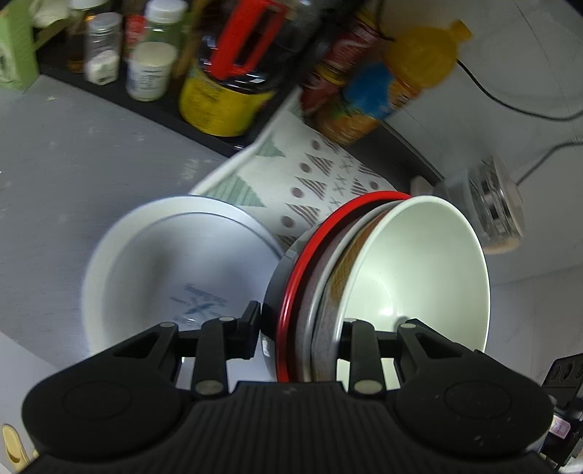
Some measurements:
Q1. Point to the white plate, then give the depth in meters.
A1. (175,270), 0.247 m

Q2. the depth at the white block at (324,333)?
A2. I can't answer that: there isn't a white block in the photo.

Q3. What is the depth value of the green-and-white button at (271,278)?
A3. This image doesn't seem to have a green-and-white button in it.

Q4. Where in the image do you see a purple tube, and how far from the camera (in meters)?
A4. No purple tube in view, so I can't say.

